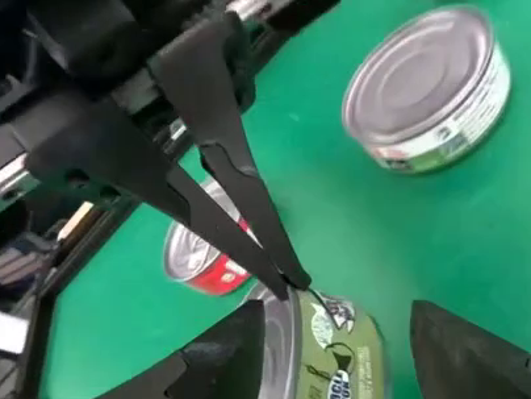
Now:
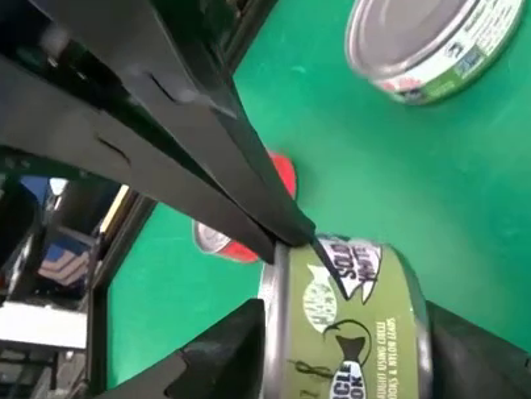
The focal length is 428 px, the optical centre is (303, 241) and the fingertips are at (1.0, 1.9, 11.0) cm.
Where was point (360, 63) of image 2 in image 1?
[354, 126]
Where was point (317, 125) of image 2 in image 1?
[302, 172]
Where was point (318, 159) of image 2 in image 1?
[299, 204]
